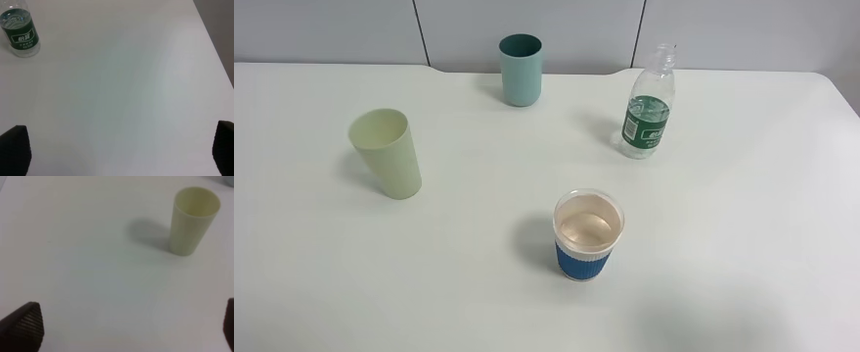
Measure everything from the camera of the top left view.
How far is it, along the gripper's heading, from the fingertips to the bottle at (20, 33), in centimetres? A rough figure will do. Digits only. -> 32
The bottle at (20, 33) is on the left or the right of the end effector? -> left
